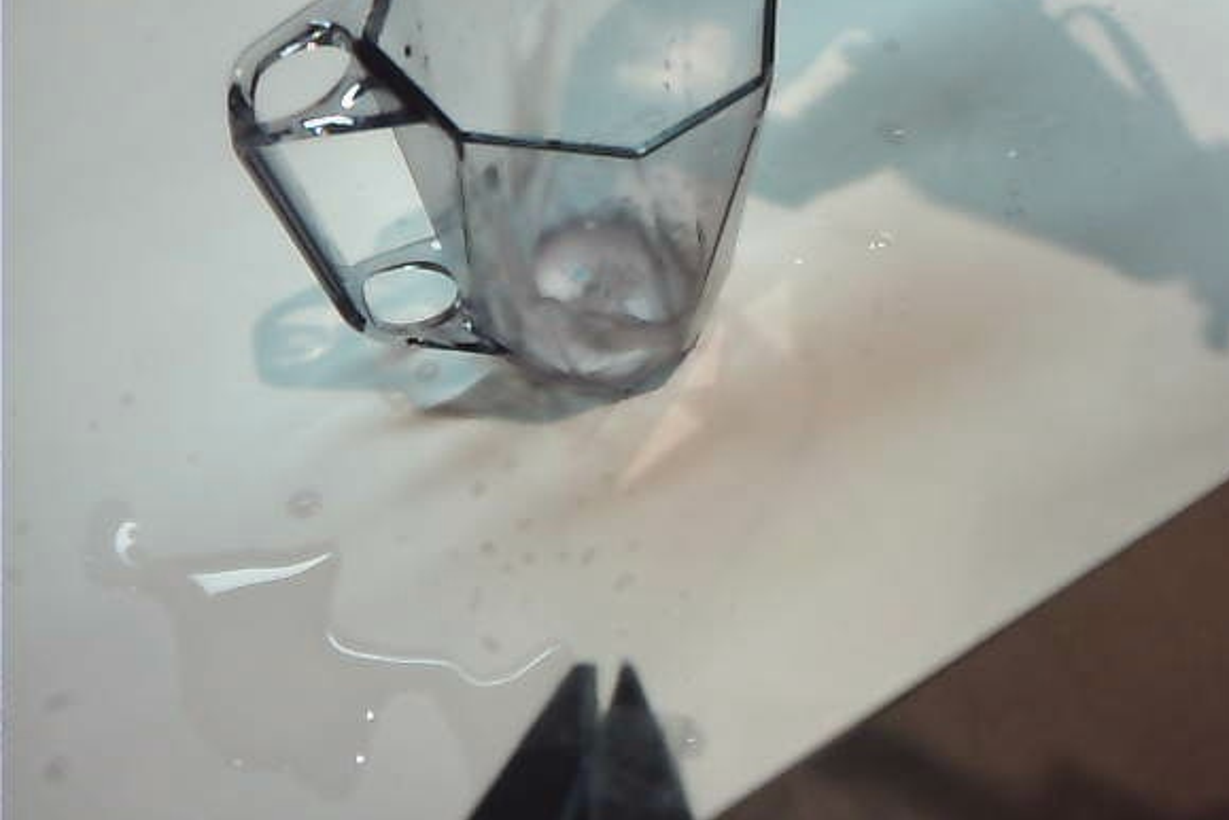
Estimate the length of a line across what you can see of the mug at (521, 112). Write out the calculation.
True span ≈ 9.9 cm
Edge pixels: (246, 51), (750, 164)
Span in pixels = √((750 - 246)² + (164 - 51)²) = 517 px
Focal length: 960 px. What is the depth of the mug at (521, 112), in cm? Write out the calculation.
Distance = focal length × true span / span in pixels = 960 × 9.9 / 517 = 18.4 cm
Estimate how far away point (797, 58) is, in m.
0.329
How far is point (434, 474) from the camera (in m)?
0.240
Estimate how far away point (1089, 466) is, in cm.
25.2
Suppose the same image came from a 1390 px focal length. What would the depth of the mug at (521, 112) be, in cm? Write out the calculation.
Distance = focal length × true span / span in pixels = 1390 × 9.9 / 517 = 26.6 cm
